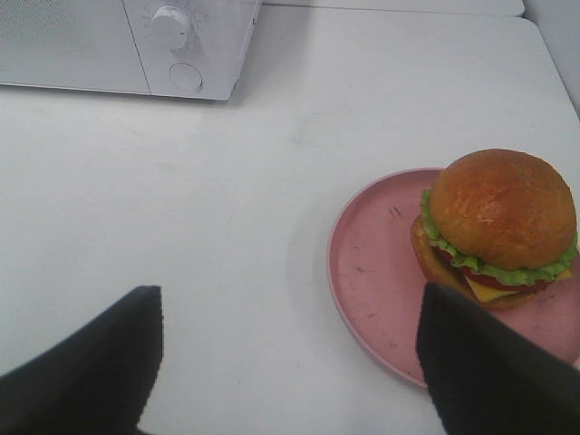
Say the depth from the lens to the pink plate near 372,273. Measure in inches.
15 inches

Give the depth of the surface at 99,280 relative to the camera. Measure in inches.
15 inches

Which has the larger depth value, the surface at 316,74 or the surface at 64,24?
the surface at 316,74

